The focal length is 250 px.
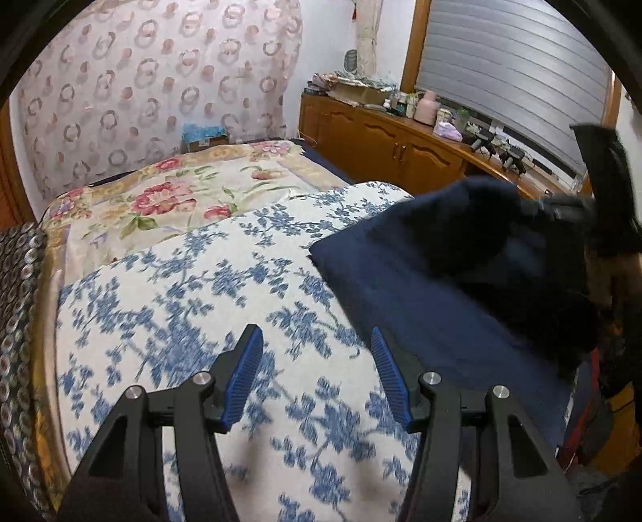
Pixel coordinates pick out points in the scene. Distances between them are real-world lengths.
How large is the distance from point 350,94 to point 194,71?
3.700ft

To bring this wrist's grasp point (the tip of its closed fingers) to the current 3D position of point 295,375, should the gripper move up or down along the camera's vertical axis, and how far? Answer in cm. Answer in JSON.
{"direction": "down", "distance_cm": 4.5}

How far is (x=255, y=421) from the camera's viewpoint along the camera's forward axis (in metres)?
0.14

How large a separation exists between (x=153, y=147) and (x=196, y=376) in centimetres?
196.2

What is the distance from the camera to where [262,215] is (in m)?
0.30

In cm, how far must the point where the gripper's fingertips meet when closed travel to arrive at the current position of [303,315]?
7.9

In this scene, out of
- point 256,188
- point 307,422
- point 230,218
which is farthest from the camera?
point 256,188

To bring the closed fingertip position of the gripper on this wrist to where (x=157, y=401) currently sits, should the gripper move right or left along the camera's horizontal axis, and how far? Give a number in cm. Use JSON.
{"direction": "left", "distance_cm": 5.5}

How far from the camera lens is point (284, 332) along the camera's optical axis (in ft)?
0.64

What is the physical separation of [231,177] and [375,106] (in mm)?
1091

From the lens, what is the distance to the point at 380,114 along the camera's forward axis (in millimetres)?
1280

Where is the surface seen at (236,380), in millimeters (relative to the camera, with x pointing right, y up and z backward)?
(-29, -40, -77)

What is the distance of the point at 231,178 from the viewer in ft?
3.07

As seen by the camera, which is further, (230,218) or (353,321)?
(230,218)

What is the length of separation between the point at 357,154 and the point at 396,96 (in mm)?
557

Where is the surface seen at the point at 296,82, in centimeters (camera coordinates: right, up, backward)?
(-18.1, 154.1, -164.5)

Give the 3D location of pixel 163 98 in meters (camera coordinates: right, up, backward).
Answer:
(-1.080, 1.172, -1.171)

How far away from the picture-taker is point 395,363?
0.271 ft

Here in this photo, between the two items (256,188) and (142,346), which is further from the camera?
(256,188)

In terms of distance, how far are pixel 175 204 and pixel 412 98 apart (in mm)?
1570

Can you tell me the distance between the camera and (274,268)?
242 millimetres

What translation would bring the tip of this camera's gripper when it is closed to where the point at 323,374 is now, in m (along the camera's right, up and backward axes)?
(0.004, -0.046, -0.042)

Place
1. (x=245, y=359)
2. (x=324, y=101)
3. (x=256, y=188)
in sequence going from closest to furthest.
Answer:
(x=245, y=359)
(x=256, y=188)
(x=324, y=101)

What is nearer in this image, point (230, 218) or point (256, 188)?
point (230, 218)

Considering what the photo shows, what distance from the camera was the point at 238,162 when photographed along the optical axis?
1049mm

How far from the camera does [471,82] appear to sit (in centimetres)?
103.3

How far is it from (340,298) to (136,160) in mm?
1926
